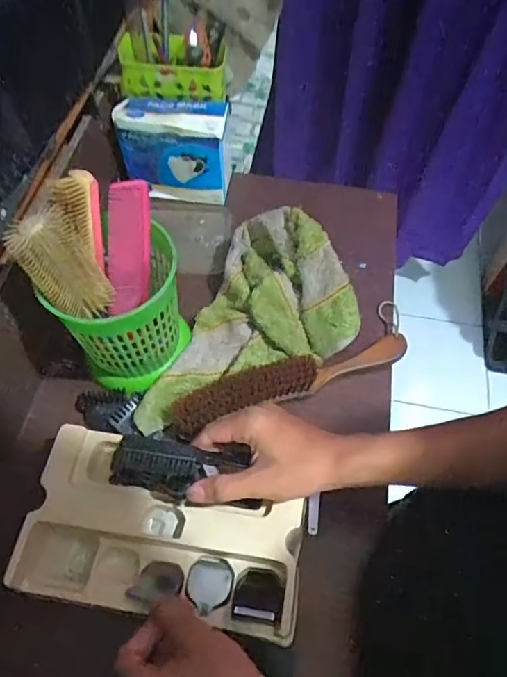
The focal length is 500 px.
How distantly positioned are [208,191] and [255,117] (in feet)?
0.817

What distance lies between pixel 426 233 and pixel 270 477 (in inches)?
42.38

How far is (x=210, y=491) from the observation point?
0.384 meters

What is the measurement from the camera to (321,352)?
20.73 inches

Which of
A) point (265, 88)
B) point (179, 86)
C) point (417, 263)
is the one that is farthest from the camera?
point (417, 263)

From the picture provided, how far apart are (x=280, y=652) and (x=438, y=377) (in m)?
1.355

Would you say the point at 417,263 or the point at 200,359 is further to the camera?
the point at 417,263

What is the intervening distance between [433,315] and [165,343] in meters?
1.249

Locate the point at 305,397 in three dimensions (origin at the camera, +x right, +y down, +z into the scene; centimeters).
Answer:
(5.4, 6.2, 52.3)

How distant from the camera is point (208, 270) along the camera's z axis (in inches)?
24.57

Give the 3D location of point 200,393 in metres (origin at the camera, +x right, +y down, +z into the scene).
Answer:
(-0.052, 0.053, 0.487)

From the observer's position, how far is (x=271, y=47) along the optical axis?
0.852m

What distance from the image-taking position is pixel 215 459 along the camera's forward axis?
411mm

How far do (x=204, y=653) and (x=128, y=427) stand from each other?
227mm

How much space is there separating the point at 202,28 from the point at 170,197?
216 mm

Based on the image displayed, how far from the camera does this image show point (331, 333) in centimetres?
52.6

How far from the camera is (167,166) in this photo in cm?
62.6

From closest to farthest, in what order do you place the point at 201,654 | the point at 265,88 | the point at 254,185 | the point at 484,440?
the point at 201,654 < the point at 484,440 < the point at 254,185 < the point at 265,88

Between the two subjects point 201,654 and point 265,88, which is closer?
point 201,654

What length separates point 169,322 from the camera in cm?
47.6

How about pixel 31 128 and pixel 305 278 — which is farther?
pixel 305 278

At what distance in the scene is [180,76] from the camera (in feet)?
2.111

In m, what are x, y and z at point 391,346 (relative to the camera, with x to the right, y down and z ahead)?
(0.151, 0.009, 0.545)
